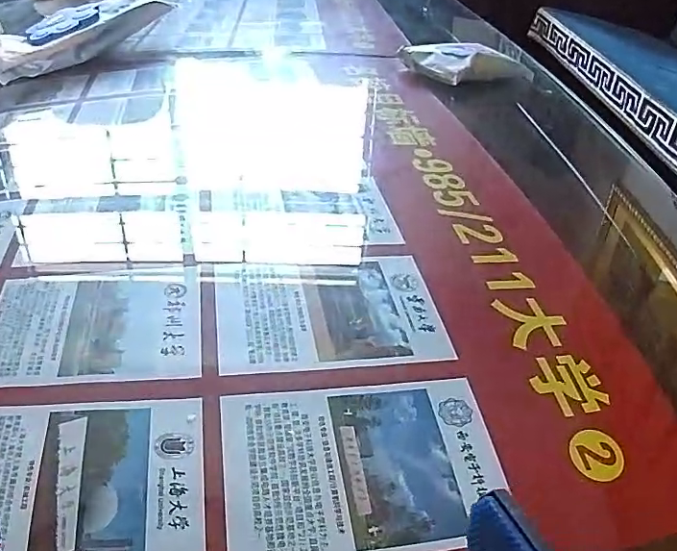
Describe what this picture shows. A glossy, reflective surface covers a red poster with yellow Chinese lettering and panels about universities, with a couple of packets resting on top.
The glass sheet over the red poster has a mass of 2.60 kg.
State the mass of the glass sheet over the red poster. 2.60 kg
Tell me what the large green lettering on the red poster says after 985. The lettering is yellow, and it says /211大学.
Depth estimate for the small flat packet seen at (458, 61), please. 51.8 centimeters
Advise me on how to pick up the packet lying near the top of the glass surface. Grip it gently by its edges and lift it straight up so the wrapping doesn't tear or scrape the glass.
